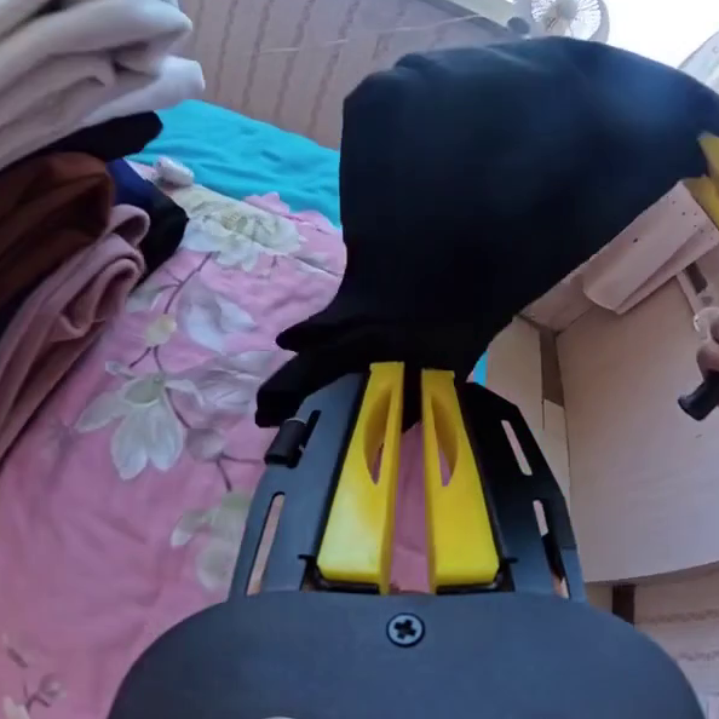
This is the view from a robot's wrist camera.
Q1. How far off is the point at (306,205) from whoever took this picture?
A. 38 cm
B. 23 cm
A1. A.

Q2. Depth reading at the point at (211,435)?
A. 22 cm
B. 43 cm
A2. A.

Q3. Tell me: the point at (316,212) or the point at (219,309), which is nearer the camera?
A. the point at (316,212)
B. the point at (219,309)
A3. B.

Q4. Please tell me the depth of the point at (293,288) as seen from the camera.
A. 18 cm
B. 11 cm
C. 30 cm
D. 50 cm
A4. C.

